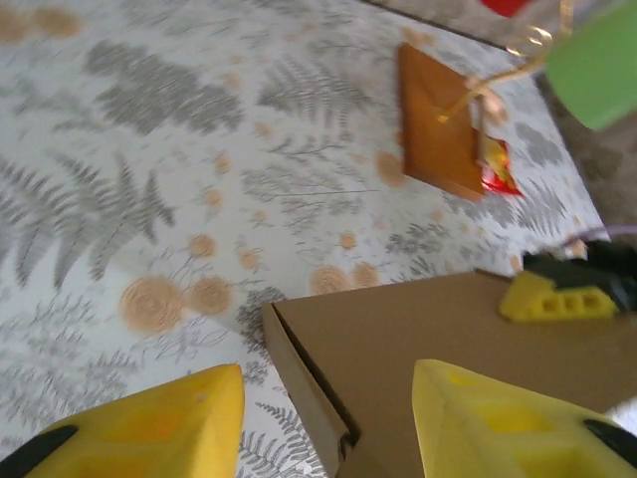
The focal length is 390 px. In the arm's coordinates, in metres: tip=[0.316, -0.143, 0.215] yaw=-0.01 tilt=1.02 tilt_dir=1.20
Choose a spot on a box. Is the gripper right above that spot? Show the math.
Box: pixel (345, 349)
Going straight down, the gripper lands at: (173, 416)
Offset right in the picture ≈ 0.074 m
Offset up in the picture ≈ 0.033 m
Picture right, in the arm's axes = (cos(yaw), sin(yaw)) = (cos(-0.01), sin(-0.01)) = (1.000, -0.010)
Picture up, in the arm's axes = (-sin(yaw), cos(yaw)) = (0.010, 1.000)
Move = offset right * picture right + offset up * picture up = 0.074 * (1.000, -0.010) + 0.033 * (0.010, 1.000) = (0.074, 0.032) m
Target = tip + move = (0.316, -0.143) + (0.074, 0.032) = (0.390, -0.111) m
Distance to move = sqrt(0.074^2 + 0.032^2) = 0.081 m
Lined up (within 0.02 m)? 0.081 >= 0.02, so no
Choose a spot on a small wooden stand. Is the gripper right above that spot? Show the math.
Small wooden stand: pixel (441, 149)
Going straight down, the gripper lands at: (173, 416)
Offset right in the picture ≈ 0.266 m
Offset up in the picture ≈ 0.305 m
Picture right, in the arm's axes = (cos(yaw), sin(yaw)) = (cos(-0.01), sin(-0.01)) = (1.000, -0.010)
Picture up, in the arm's axes = (-sin(yaw), cos(yaw)) = (0.010, 1.000)
Move = offset right * picture right + offset up * picture up = 0.266 * (1.000, -0.010) + 0.305 * (0.010, 1.000) = (0.269, 0.302) m
Target = tip + move = (0.316, -0.143) + (0.269, 0.302) = (0.585, 0.159) m
Distance to move = sqrt(0.269^2 + 0.302^2) = 0.404 m
Lined up (within 0.02 m)? 0.404 >= 0.02, so no
